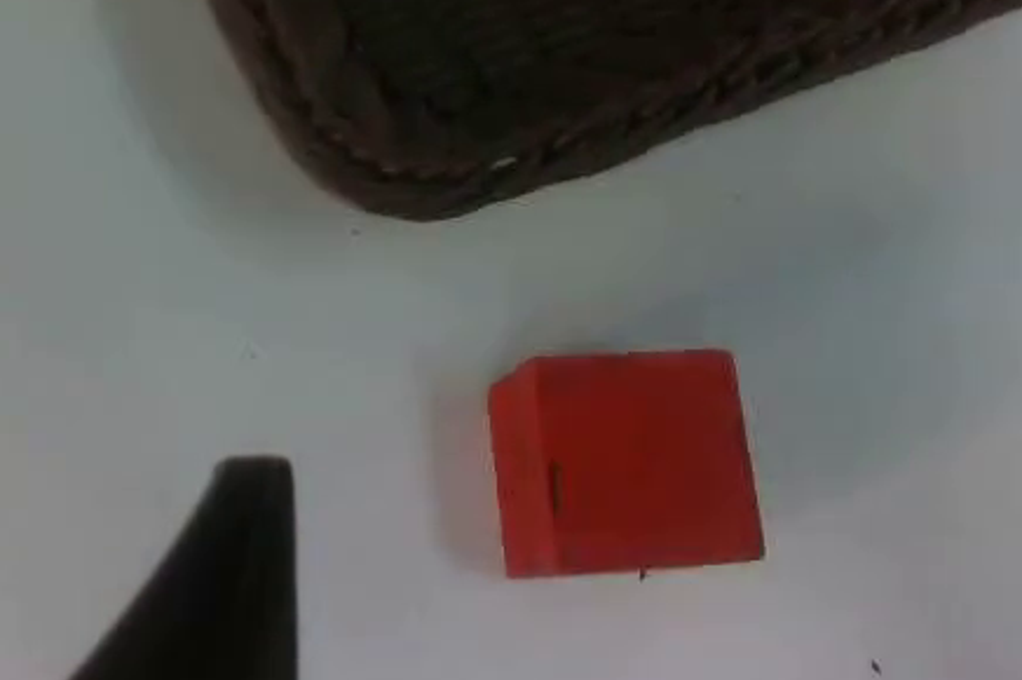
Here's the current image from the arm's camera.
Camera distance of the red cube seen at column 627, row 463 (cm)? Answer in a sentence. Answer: From the viewpoint of this photo, the red cube seen at column 627, row 463 is 33.1 cm away.
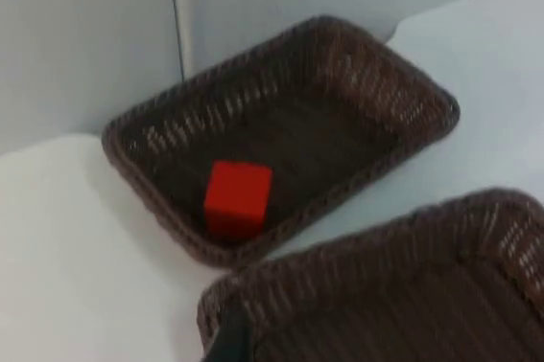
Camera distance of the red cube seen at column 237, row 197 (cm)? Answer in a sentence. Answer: From the viewpoint of this photo, the red cube seen at column 237, row 197 is 47.9 cm away.
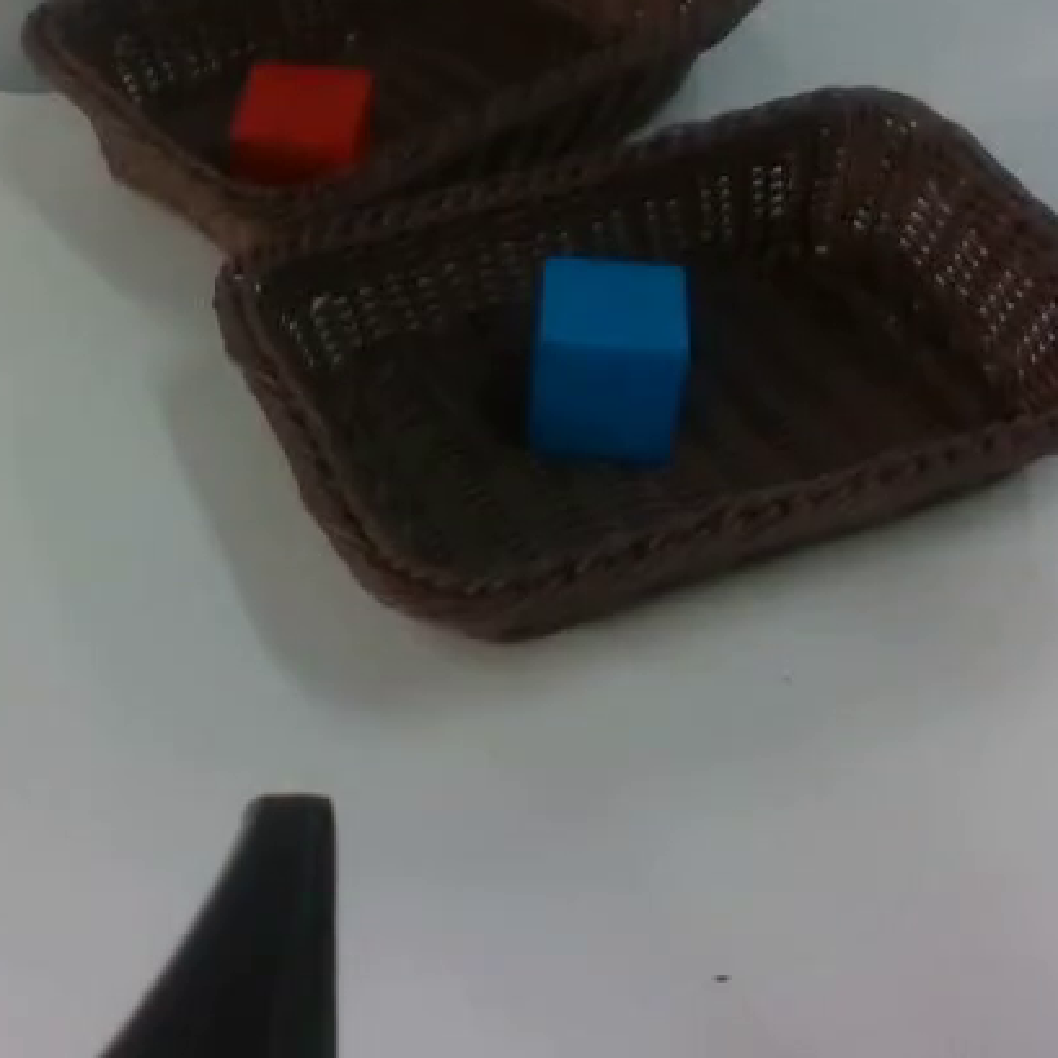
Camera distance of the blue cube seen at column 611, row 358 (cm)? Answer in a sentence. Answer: From the viewpoint of this photo, the blue cube seen at column 611, row 358 is 52.7 cm away.
